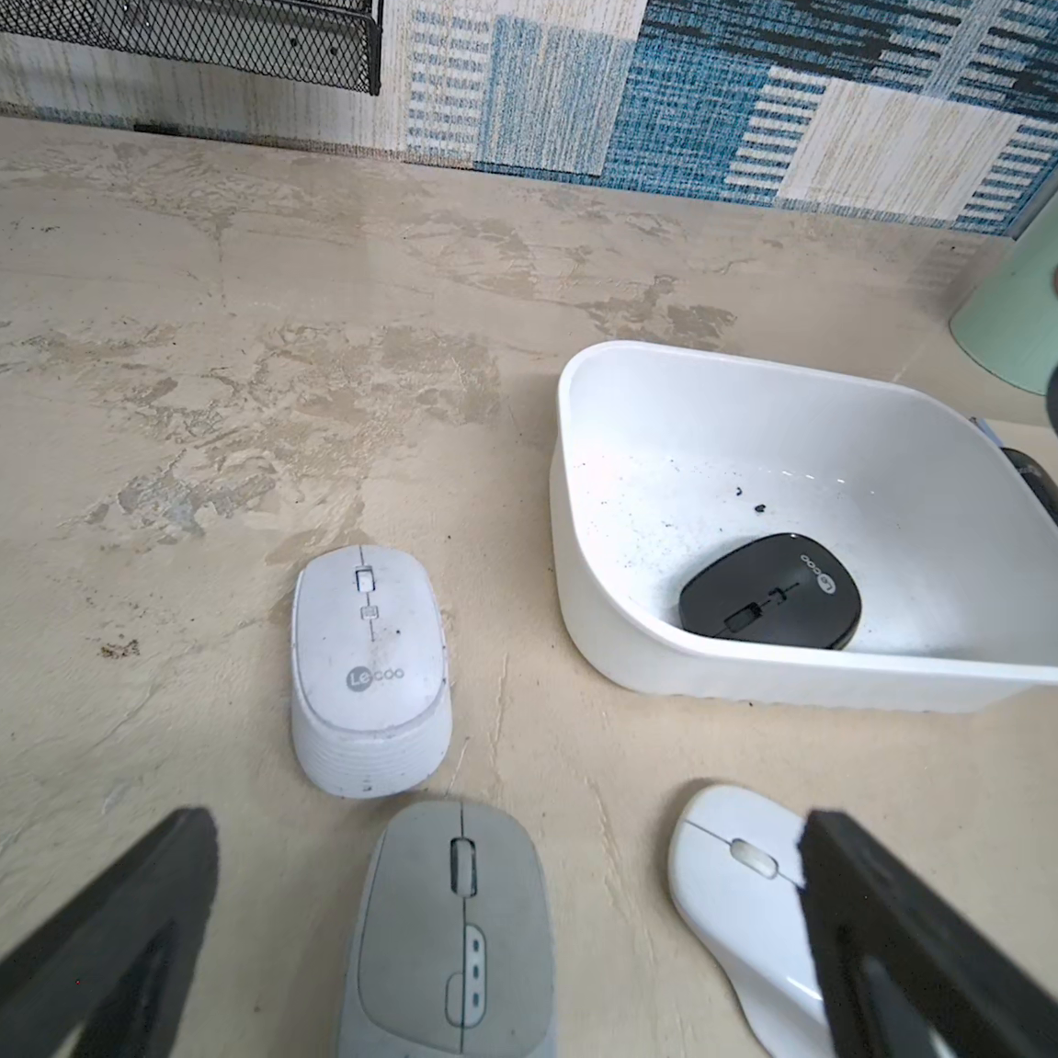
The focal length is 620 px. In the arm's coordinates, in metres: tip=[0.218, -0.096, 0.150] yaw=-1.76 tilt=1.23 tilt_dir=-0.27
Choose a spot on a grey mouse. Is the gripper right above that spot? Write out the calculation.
Grey mouse: pixel (454, 945)
Where the gripper would land: (439, 955)
Gap right in the picture ≈ 0.005 m
Gap up in the picture ≈ 0.002 m
Picture right, in the arm's axes = (cos(yaw), sin(yaw)) = (cos(-1.76), sin(-1.76)) = (-0.188, -0.982)
Picture up, in the arm's axes = (-sin(yaw), cos(yaw)) = (0.982, -0.188)
Move = gap right * picture right + gap up * picture up = 0.005 * (-0.188, -0.982) + 0.002 * (0.982, -0.188) = (0.001, -0.005) m
Goal = tip + move = (0.218, -0.096) + (0.001, -0.005) = (0.219, -0.101) m
Distance to move = sqrt(0.001^2 + (-0.005)^2) = 0.005 m
Lined up (within 0.02 m)? 0.005 < 0.02, so yes
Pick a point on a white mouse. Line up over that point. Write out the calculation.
White mouse: pixel (369, 631)
Where the gripper would land: (439, 955)
Gap right in the picture ≈ -0.033 m
Gap up in the picture ≈ 0.092 m
Picture right, in the arm's axes = (cos(yaw), sin(yaw)) = (cos(-1.76), sin(-1.76)) = (-0.188, -0.982)
Picture up, in the arm's axes = (-sin(yaw), cos(yaw)) = (0.982, -0.188)
Move = gap right * picture right + gap up * picture up = -0.033 * (-0.188, -0.982) + 0.092 * (0.982, -0.188) = (0.097, 0.015) m
Goal = tip + move = (0.218, -0.096) + (0.097, 0.015) = (0.315, -0.081) m
Distance to move = sqrt(0.097^2 + 0.015^2) = 0.098 m
Lined up before moving (within 0.02 m)? 0.098 >= 0.02, so no
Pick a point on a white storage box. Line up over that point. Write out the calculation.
White storage box: pixel (693, 439)
Where the gripper would land: (439, 955)
Gap right in the picture ≈ 0.125 m
Gap up in the picture ≈ 0.228 m
Picture right, in the arm's axes = (cos(yaw), sin(yaw)) = (cos(-1.76), sin(-1.76)) = (-0.188, -0.982)
Picture up, in the arm's axes = (-sin(yaw), cos(yaw)) = (0.982, -0.188)
Move = gap right * picture right + gap up * picture up = 0.125 * (-0.188, -0.982) + 0.228 * (0.982, -0.188) = (0.200, -0.166) m
Goal = tip + move = (0.218, -0.096) + (0.200, -0.166) = (0.418, -0.262) m
Distance to move = sqrt(0.200^2 + (-0.166)^2) = 0.260 m
Lined up before moving (within 0.02 m)? 0.260 >= 0.02, so no
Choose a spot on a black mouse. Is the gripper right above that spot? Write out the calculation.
Black mouse: pixel (779, 592)
Where the gripper would land: (439, 955)
Gap right in the picture ≈ 0.140 m
Gap up in the picture ≈ 0.127 m
Picture right, in the arm's axes = (cos(yaw), sin(yaw)) = (cos(-1.76), sin(-1.76)) = (-0.188, -0.982)
Picture up, in the arm's axes = (-sin(yaw), cos(yaw)) = (0.982, -0.188)
Move = gap right * picture right + gap up * picture up = 0.140 * (-0.188, -0.982) + 0.127 * (0.982, -0.188) = (0.098, -0.161) m
Goal = tip + move = (0.218, -0.096) + (0.098, -0.161) = (0.316, -0.257) m
Distance to move = sqrt(0.098^2 + (-0.161)^2) = 0.188 m
Lined up (within 0.02 m)? 0.188 >= 0.02, so no
